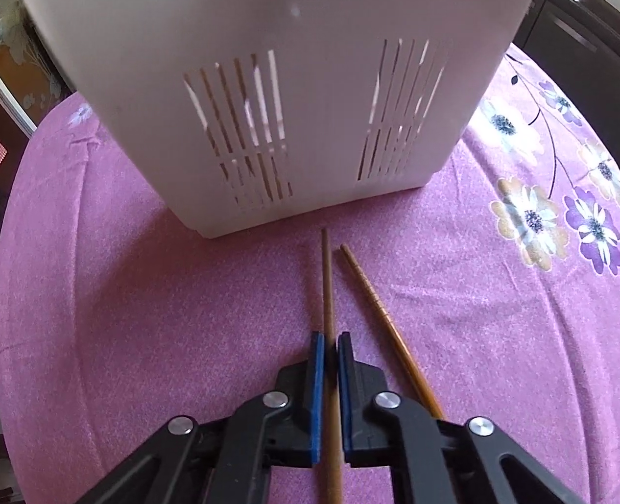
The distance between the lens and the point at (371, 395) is 80 mm.
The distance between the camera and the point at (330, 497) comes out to 101 mm.
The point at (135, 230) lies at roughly 156 mm from the camera.
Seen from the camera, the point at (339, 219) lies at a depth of 153 mm.
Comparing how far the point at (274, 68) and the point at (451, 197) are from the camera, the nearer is the point at (274, 68).
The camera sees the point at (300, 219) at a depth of 153 mm.
